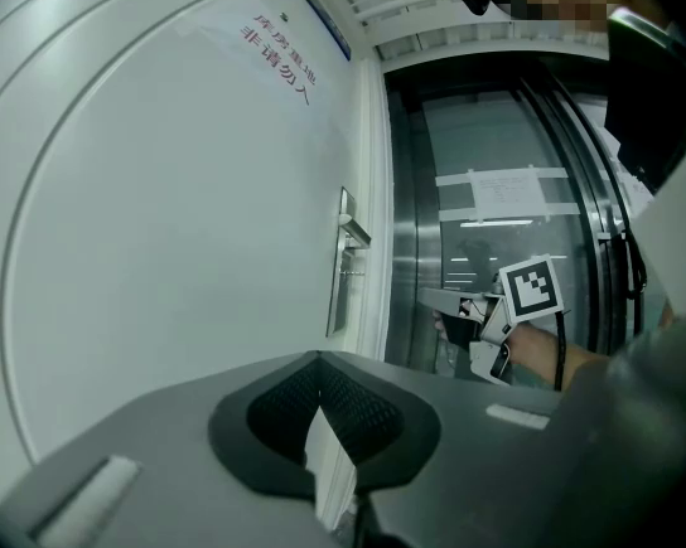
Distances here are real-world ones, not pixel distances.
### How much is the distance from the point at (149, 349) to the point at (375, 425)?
My estimate is 19 centimetres.

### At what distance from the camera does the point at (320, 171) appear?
The camera is 33 centimetres from the point at (320, 171).

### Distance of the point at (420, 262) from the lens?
The point at (420, 262) sits about 79 centimetres away.

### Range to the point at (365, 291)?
Approximately 46 centimetres.

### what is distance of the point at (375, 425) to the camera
Its depth is about 7 centimetres.

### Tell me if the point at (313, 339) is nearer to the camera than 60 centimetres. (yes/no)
yes

